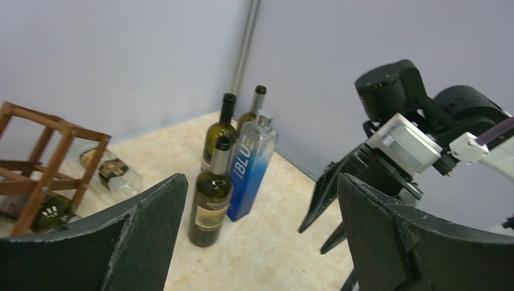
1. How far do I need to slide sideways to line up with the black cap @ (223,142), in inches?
2.5 in left, roughly.
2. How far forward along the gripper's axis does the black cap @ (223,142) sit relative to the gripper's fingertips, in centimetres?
Roughly 20.5 cm ahead of the tips.
